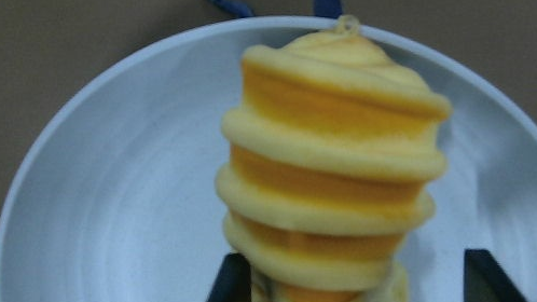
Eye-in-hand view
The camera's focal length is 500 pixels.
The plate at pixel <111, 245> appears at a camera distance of 18.9 centimeters.
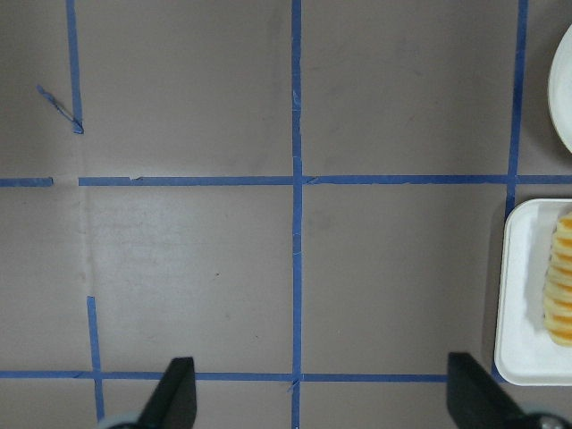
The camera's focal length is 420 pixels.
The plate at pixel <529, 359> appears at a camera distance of 48.9 centimeters.
